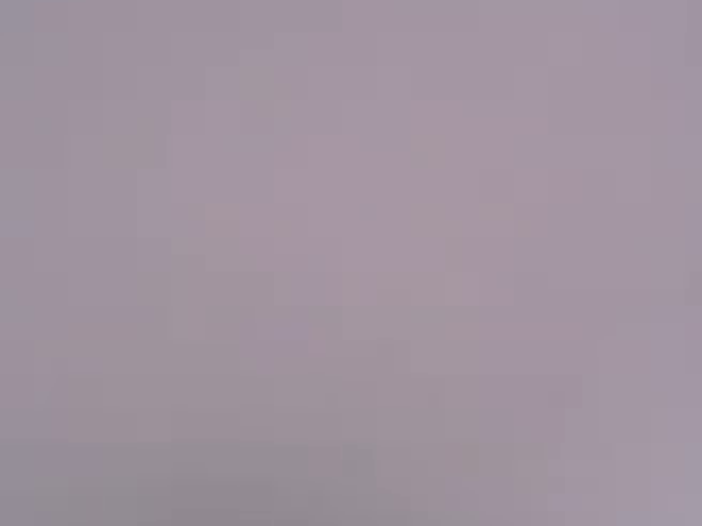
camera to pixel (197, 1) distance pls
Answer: 36 cm.
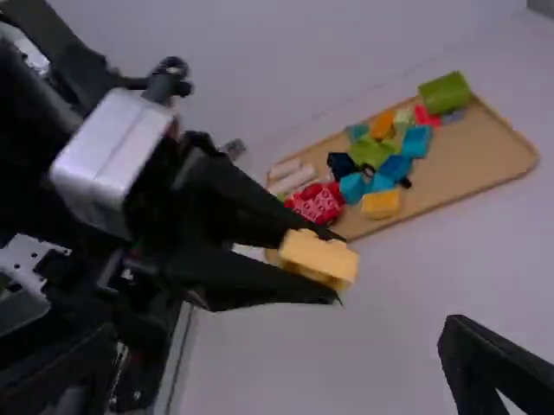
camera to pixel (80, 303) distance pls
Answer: 37 cm.
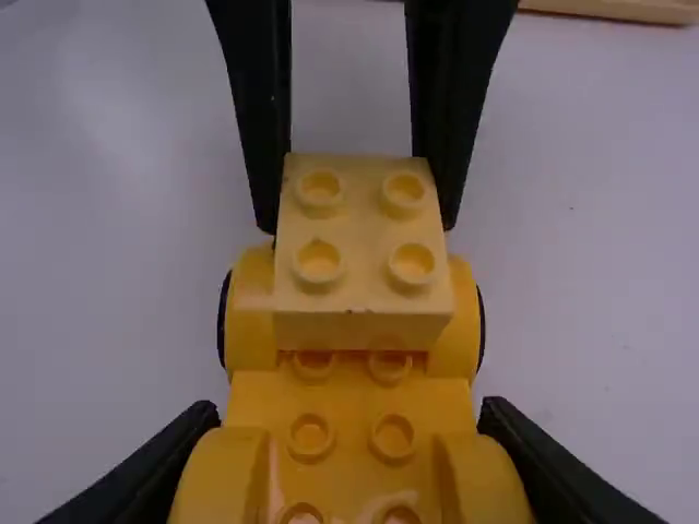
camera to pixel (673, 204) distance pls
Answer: 18 cm.
